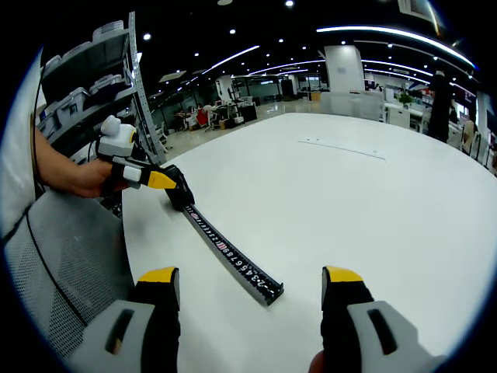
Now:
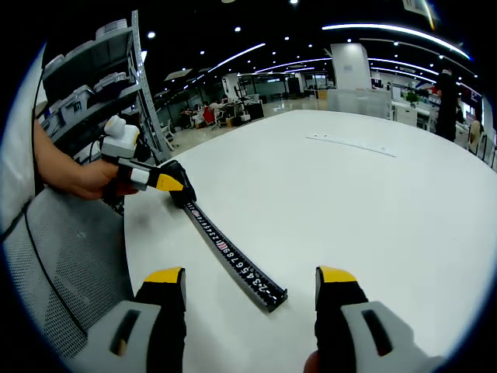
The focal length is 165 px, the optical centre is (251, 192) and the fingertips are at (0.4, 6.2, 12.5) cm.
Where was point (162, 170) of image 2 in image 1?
[154, 168]
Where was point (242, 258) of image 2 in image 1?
[241, 257]
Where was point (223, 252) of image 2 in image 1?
[223, 251]
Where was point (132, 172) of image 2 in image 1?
[124, 169]
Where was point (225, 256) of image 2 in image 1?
[225, 256]
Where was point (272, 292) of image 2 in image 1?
[270, 286]
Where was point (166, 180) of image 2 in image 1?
[158, 178]
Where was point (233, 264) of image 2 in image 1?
[233, 263]
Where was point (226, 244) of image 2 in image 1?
[225, 244]
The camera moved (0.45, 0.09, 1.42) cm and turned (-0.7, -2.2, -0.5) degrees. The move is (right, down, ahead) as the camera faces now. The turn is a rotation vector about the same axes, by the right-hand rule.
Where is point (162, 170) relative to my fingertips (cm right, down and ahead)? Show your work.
In image 1: (154, 168)
Lens distortion: too large to triangulate
Estimated depth ≈ 28.9 cm
Right of the camera ≈ -17.4 cm
Down from the camera ≈ -4.3 cm
From the fingertips = (right, down, depth) − fingertips = (-17.4, -4.3, 28.9) − (0.4, 6.2, 12.5) = (-17.8, -10.5, 16.4) cm
Is that point where the fingertips would close? no
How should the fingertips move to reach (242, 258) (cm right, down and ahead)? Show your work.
In image 1: (241, 257)
Lens distortion: small
Without the rotation = (241, 257) rotated by (0.7, 2.2, 0.5) degrees = (247, 255)
Parallax in x = 247 − 242 = 5 px, too small to triangulate
Estimated depth ≈ 17.9 cm
Right of the camera ≈ -1.0 cm
Down from the camera ≈ 7.6 cm
From the fingertips = (right, down, depth) − fingertips = (-1.0, 7.6, 17.9) − (0.4, 6.2, 12.5) = (-1.4, 1.4, 5.4) cm
Is that point where the fingertips would close? no
